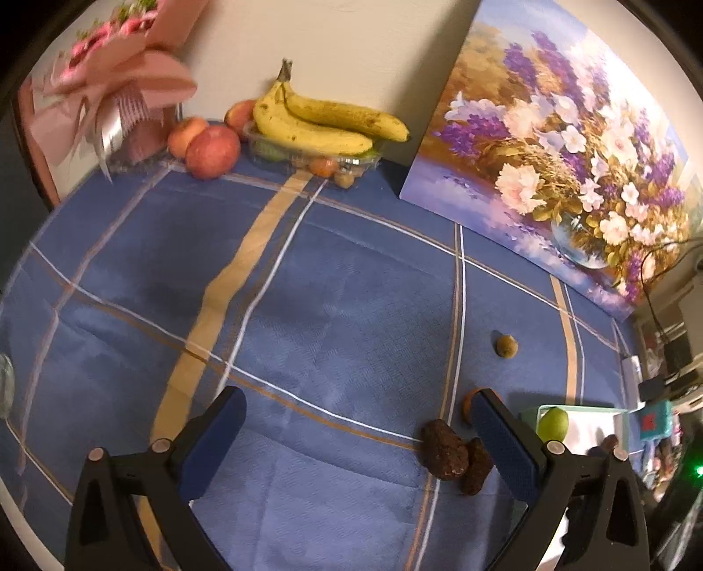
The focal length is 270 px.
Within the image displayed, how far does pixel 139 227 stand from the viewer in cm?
23.1

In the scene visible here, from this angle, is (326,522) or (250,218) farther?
(250,218)

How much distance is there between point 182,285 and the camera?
216mm

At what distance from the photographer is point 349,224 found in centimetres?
29.8

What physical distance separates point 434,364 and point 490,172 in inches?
10.08

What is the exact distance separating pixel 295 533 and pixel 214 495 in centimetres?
6.8

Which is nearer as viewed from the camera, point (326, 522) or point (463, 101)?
point (326, 522)

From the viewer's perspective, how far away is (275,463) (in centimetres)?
17.4

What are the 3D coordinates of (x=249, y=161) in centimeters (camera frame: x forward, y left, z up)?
(32.0, 15.0, 20.8)

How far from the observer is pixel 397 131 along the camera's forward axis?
27.9 cm

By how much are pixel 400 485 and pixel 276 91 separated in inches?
18.41

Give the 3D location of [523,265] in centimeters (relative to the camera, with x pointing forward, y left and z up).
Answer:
(35.5, -25.9, 6.7)

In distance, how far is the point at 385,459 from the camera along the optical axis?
0.639 feet

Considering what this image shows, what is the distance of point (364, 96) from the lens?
30.2 centimetres

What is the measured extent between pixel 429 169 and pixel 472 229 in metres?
0.109

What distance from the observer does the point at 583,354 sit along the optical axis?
0.987 ft

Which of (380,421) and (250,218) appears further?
(250,218)

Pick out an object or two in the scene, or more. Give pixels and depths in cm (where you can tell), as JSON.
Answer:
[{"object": "tan fruit", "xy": [505, 345], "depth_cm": 25.5}, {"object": "flower painting", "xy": [549, 145], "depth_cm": 23.2}, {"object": "pink bouquet", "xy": [114, 92]}, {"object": "dark fruits", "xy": [444, 447], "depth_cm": 18.7}]
